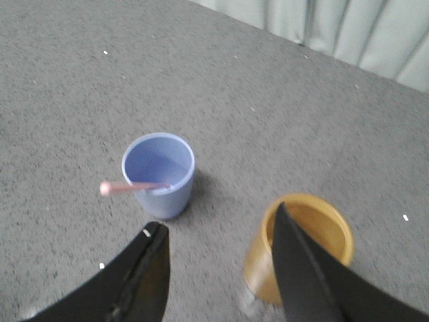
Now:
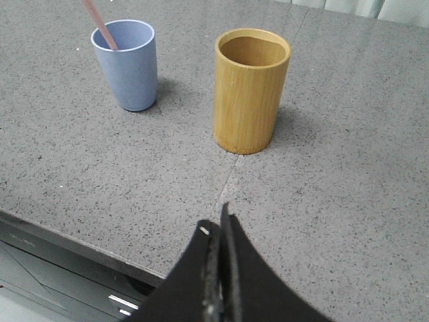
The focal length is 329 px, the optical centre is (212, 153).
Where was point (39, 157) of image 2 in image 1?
[55, 273]
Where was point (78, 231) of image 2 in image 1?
out of view
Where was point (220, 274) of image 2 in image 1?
on the gripper
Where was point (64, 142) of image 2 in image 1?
[82, 255]
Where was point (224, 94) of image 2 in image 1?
[263, 271]
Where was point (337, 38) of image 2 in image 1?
[402, 134]
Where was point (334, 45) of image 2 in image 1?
[397, 144]
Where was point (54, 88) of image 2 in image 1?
[80, 169]
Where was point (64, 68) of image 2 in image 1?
[94, 139]
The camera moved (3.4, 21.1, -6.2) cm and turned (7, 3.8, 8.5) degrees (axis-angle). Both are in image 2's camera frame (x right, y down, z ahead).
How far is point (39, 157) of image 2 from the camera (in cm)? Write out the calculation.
Match in image 1: (55, 273)
Lens distortion: small
Corrected for the turn = (55, 273) rotated by (-7, -3.8, -8.5) degrees = (42, 352)
Parallax in y = 352 - 157 = 195 px
Pixels from centre = 352 - 153 = 199 px
Depth = (focal length * move down - pixels from centre * move ahead) / parallax = (329 * 21.1 - 199 * (-6.2)) / 195 = (6941.9 - (-1233.8)) / 195 = 8175.7 / 195 = 41.9 cm
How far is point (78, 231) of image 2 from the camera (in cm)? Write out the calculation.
Match in image 1: out of view, so can't triangulate
Estimated depth: about 35.2 cm
